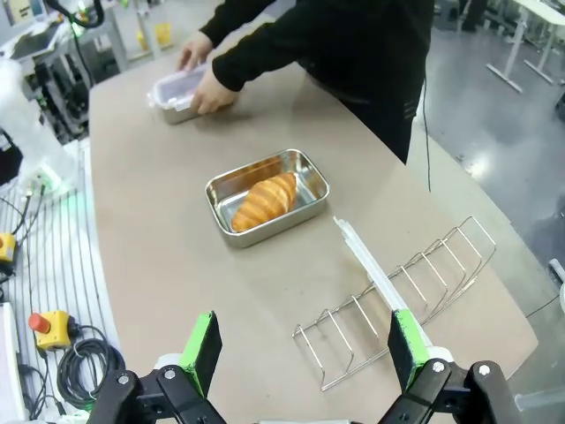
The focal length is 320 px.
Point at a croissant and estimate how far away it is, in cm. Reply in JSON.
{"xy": [269, 199], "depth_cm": 48.6}
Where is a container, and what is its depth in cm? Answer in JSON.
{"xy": [228, 189], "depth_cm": 53.5}
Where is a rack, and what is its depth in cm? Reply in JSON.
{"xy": [448, 287], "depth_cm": 42.3}
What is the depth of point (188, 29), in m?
2.982
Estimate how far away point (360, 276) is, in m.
0.459
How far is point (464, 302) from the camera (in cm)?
40.5
